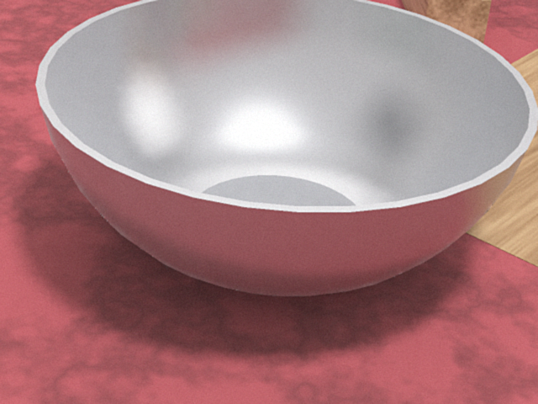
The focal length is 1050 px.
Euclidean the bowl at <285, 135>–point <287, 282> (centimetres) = 13.0
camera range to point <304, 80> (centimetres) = 45.1
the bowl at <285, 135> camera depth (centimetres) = 44.7
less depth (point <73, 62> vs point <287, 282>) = point <287, 282>
